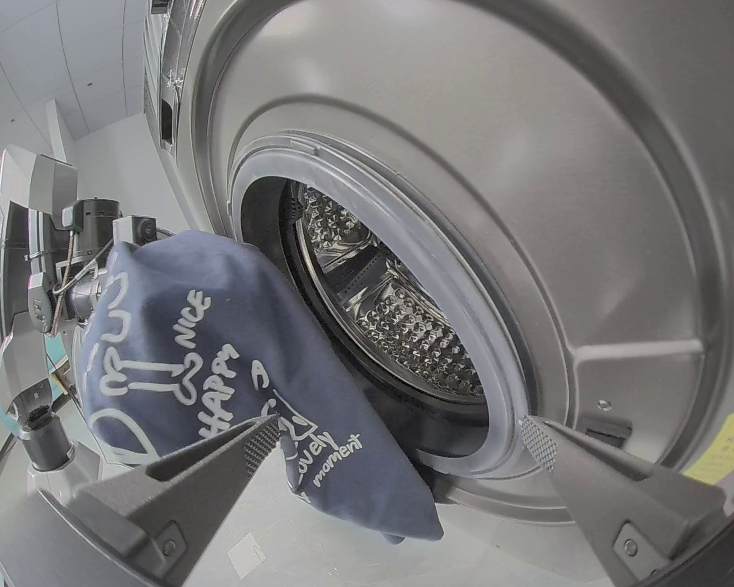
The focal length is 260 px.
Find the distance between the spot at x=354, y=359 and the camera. 37.6 centimetres.
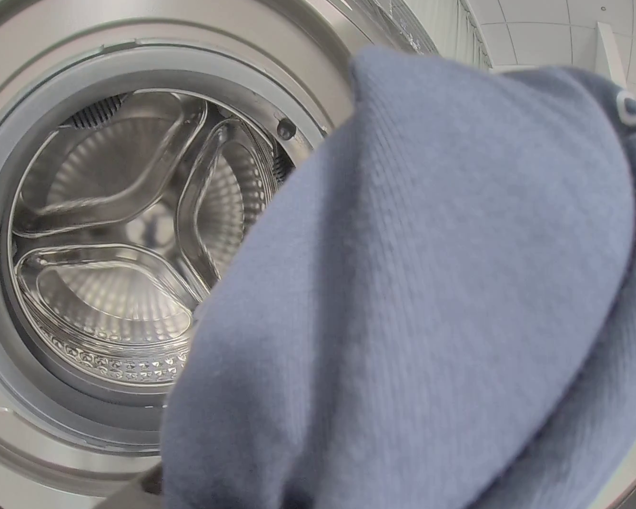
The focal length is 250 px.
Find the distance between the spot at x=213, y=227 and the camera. 44.1 centimetres.
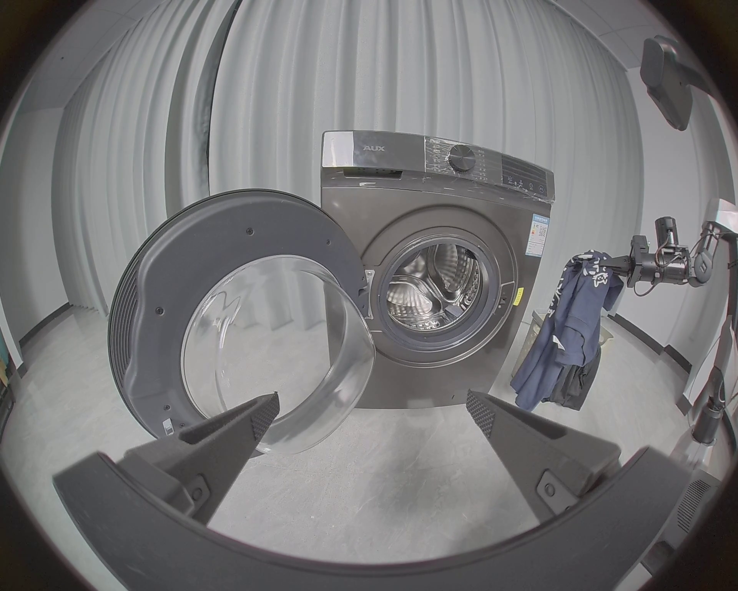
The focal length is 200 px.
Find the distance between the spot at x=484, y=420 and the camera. 7.9 centimetres.
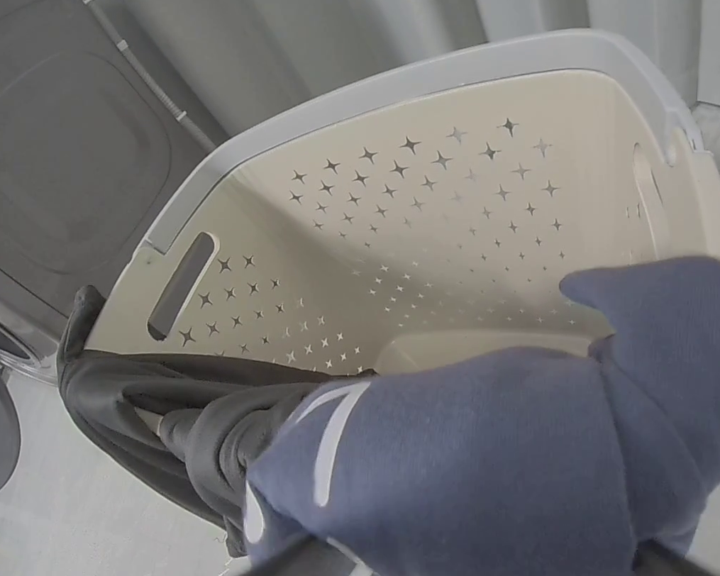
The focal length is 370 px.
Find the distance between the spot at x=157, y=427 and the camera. 20.8 centimetres.
